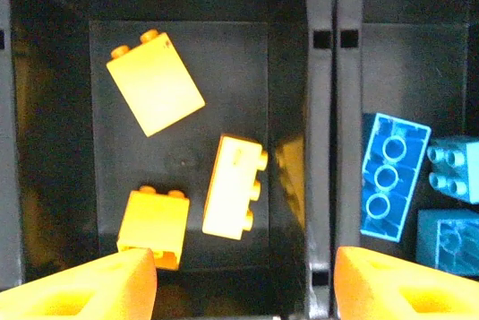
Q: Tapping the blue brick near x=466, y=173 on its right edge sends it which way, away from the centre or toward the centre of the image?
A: toward the centre
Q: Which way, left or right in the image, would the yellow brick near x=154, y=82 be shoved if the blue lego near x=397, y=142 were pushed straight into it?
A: left
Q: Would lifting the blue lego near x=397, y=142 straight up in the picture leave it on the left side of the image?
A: no
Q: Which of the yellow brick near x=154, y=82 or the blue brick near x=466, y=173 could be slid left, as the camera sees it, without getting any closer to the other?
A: the yellow brick
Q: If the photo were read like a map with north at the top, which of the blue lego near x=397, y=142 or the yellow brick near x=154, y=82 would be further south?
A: the blue lego
